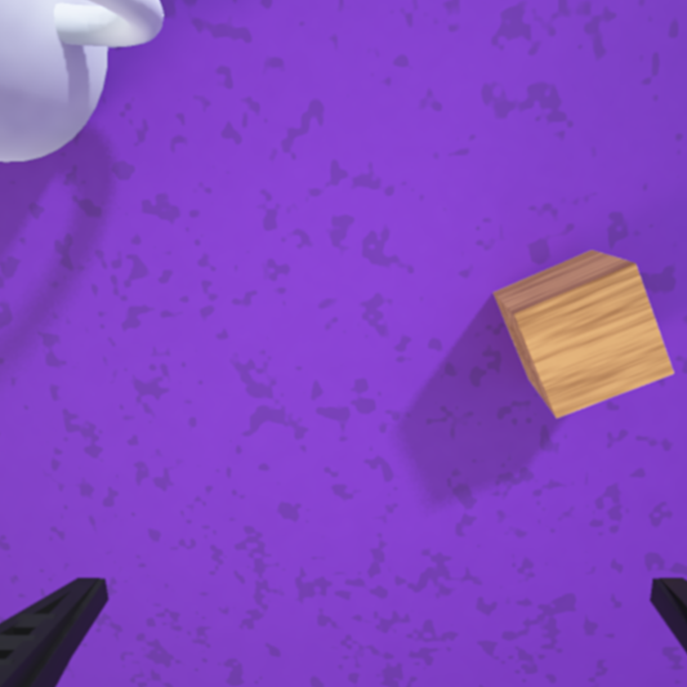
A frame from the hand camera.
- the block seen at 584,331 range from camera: 157 mm
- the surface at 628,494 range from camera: 206 mm
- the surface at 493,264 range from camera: 188 mm
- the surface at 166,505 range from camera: 224 mm
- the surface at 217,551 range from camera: 228 mm
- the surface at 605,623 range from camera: 222 mm
